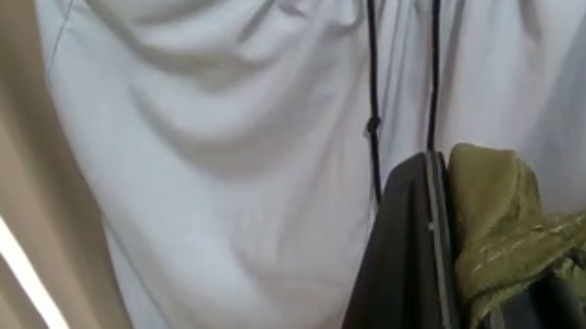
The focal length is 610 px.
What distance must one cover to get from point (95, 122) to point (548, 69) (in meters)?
0.36

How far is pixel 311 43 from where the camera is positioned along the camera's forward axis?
417 millimetres

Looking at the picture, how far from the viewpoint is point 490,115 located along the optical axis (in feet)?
1.24

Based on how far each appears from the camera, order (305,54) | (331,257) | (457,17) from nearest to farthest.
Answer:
(457,17) < (305,54) < (331,257)

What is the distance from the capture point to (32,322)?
2.060 ft

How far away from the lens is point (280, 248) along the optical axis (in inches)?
20.50

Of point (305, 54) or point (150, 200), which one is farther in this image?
point (150, 200)

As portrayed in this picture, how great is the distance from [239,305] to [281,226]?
0.335ft

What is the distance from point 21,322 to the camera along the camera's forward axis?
618 mm

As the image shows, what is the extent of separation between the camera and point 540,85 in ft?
1.17

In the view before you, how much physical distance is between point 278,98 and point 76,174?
0.753 ft

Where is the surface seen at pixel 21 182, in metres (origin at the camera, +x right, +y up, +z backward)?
(-0.220, -0.016, -0.543)

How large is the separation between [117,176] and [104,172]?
11mm

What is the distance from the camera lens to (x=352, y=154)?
0.44m

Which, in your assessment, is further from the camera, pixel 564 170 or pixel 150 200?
pixel 150 200

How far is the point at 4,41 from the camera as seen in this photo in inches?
20.16

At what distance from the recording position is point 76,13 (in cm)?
49.0

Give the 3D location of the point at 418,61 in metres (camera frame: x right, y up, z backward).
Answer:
(0.081, 0.066, -0.386)

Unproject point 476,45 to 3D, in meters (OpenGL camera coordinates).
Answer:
(0.112, 0.074, -0.363)

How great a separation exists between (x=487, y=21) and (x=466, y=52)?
0.02 m

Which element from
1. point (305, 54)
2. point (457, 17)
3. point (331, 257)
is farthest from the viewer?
point (331, 257)

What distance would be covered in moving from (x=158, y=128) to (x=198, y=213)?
8.1cm

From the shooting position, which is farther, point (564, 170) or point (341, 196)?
point (341, 196)
